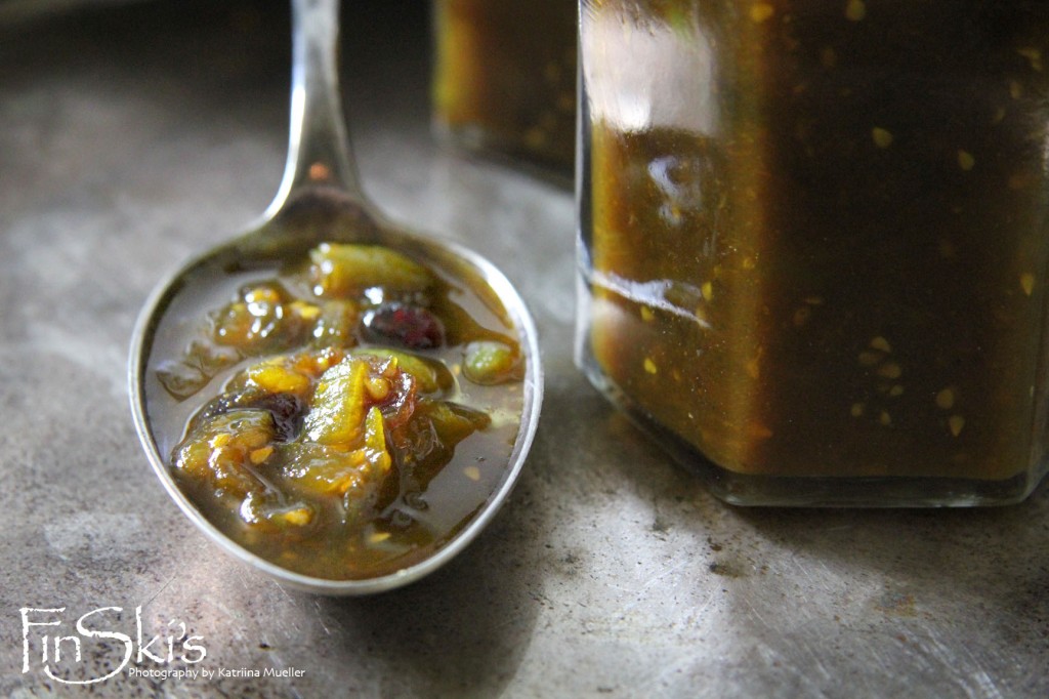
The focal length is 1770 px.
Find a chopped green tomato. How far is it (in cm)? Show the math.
Position in the image: (364, 270)
Edges: (312, 265), (432, 275)
Apparent size = √((432 − 312)² + (275 − 265)²) = 120 px
Physical size ≈ 1.4 cm
Depth = focal length × physical size / apparent size = 1770 × 1.4 / 120 = 20.6 cm
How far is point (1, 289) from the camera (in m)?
0.23
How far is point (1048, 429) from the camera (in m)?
0.19
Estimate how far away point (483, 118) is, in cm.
24.8
